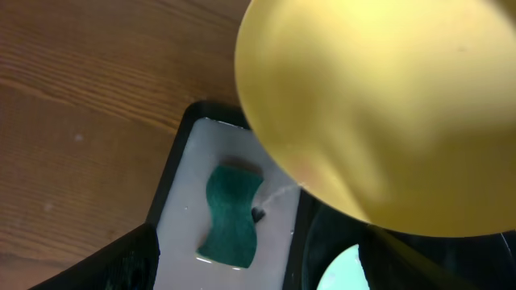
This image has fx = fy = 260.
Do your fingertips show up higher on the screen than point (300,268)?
Yes
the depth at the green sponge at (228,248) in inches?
12 inches
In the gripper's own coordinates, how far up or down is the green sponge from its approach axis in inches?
Down: 7 inches
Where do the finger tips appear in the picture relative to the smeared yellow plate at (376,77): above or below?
Below
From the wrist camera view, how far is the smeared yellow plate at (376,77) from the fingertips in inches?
4 inches
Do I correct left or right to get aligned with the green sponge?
Left
